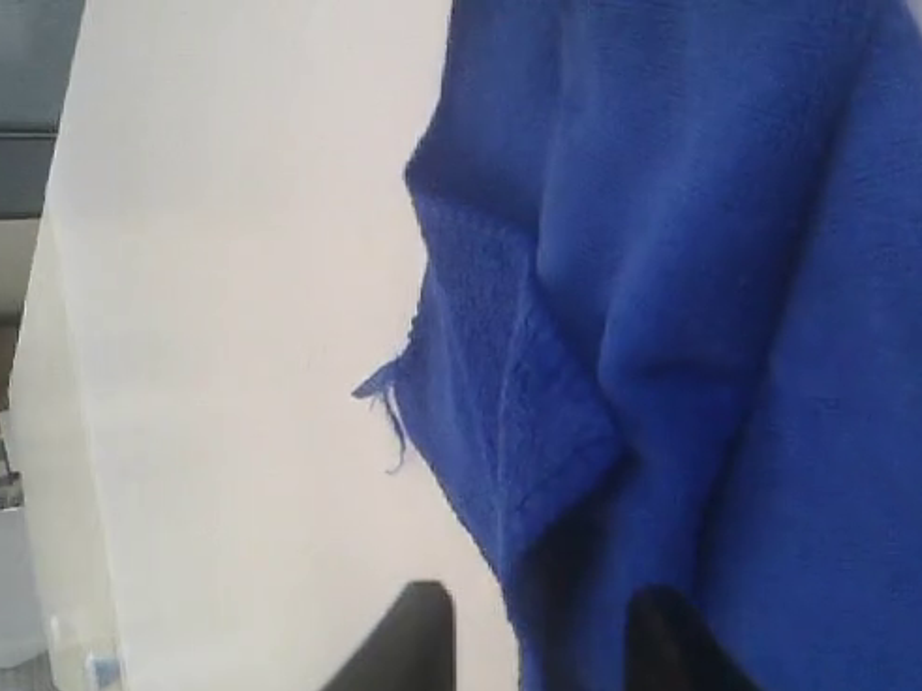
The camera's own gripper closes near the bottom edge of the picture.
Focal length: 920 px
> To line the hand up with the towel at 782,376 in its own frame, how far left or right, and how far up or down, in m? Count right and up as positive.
[+0.040, +0.026]
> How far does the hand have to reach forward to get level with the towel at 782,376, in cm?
3.9
